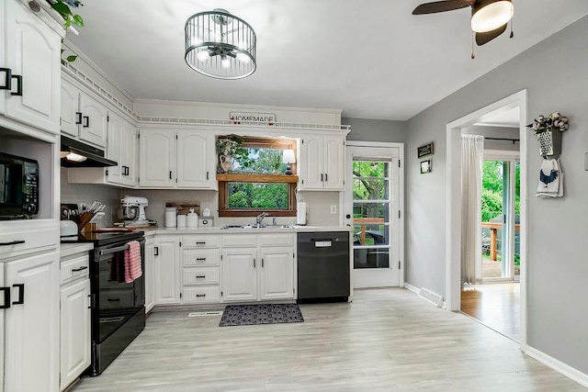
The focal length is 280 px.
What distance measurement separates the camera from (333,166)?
391 centimetres

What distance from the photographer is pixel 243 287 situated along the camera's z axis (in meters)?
3.41

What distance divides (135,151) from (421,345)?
12.2 ft

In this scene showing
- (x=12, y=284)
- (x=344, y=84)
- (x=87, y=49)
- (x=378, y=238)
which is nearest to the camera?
(x=12, y=284)

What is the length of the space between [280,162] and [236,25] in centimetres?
214

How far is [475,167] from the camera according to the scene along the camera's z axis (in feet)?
14.4

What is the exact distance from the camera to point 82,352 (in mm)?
1966

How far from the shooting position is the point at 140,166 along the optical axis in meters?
3.51

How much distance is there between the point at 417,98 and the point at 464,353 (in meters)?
2.81

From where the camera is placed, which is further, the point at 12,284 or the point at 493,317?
the point at 493,317

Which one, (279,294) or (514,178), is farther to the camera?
(514,178)

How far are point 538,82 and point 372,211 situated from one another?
2.46 metres

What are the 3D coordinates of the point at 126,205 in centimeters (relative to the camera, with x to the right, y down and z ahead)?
(-198, 11, 336)

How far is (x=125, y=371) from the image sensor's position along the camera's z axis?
2.15m

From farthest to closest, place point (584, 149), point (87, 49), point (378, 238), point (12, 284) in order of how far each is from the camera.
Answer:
point (378, 238), point (87, 49), point (584, 149), point (12, 284)

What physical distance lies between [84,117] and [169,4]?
4.12 ft

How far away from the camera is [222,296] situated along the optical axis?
338cm

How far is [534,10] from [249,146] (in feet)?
10.4

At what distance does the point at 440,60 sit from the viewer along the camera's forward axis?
2641 mm

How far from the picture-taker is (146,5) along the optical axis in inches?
75.6

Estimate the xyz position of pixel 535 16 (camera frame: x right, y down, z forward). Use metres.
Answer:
(1.70, -1.27, 2.01)

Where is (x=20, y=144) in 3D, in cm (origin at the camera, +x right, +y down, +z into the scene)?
(-151, -28, 156)

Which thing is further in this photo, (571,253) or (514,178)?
(514,178)
